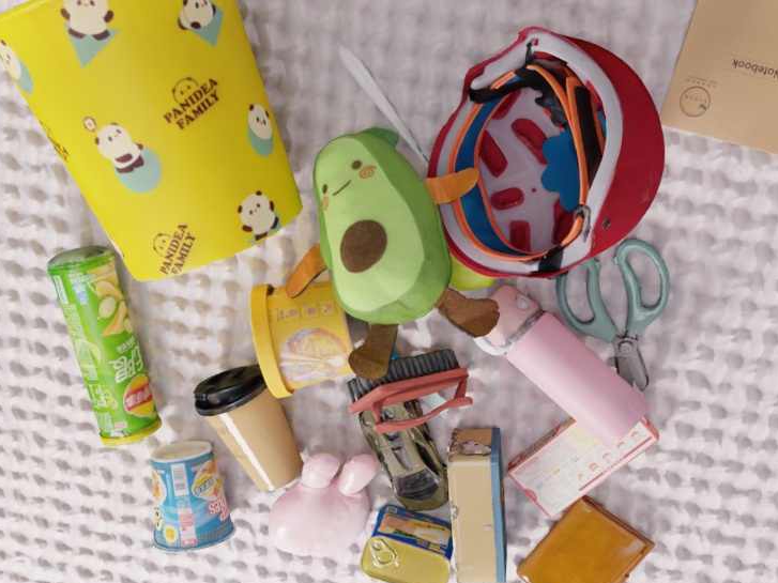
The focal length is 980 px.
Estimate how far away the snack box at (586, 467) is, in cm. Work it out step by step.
Edge pixels: (532, 501), (646, 419)
Physical span across the line of sight ≈ 15.6 cm
Span in pixels = √((646 - 532)² + (501 - 419)²) = 140 px
Depth = focal length · physical span / span in pixels = 980 · 15.6 / 140 = 109.2 cm
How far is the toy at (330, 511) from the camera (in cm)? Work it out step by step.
Edge pixels: (270, 509), (370, 508)
Physical span across the line of sight ≈ 11.4 cm
Span in pixels = √((370 - 270)² + (509 - 508)²) = 100 px
Depth = focal length · physical span / span in pixels = 980 · 11.4 / 100 = 111.7 cm
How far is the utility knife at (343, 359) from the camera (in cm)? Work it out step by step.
Edge pixels: (315, 284), (436, 414)
Physical span across the line of sight ≈ 19.5 cm
Span in pixels = √((436 - 315)² + (414 - 284)²) = 178 px
Depth = focal length · physical span / span in pixels = 980 · 19.5 / 178 = 107.4 cm
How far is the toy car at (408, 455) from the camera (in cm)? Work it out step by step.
Edge pixels: (388, 407), (430, 511)
Physical span across the line of sight ≈ 12.8 cm
Span in pixels = √((430 - 388)² + (511 - 407)²) = 112 px
Depth = focal length · physical span / span in pixels = 980 · 12.8 / 112 = 112.0 cm
